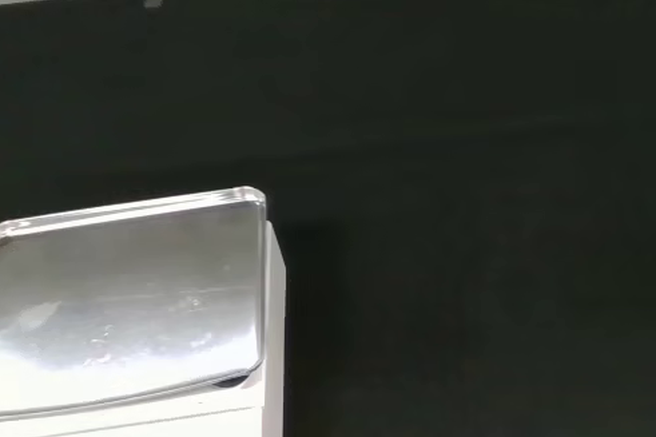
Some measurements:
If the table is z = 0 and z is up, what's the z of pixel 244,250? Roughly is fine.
around 6 cm
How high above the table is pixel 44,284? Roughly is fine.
around 6 cm
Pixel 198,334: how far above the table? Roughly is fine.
around 6 cm
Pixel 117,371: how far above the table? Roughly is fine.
around 6 cm
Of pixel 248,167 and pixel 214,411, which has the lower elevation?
pixel 248,167
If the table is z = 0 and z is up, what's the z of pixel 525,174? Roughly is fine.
around 0 cm
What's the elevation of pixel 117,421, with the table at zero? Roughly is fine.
around 5 cm
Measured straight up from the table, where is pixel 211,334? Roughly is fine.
around 6 cm
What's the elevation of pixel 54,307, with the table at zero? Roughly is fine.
around 6 cm
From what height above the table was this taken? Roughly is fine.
around 42 cm
